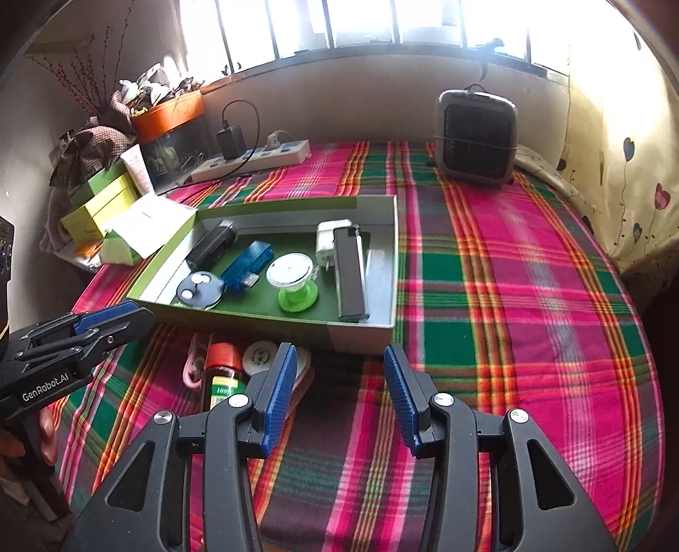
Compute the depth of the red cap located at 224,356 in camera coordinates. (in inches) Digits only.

6.0

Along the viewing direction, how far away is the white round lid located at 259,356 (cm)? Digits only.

15.9

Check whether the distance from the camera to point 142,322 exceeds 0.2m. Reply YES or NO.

NO

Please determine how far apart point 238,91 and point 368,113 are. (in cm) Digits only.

34.6

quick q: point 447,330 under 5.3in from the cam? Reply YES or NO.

NO

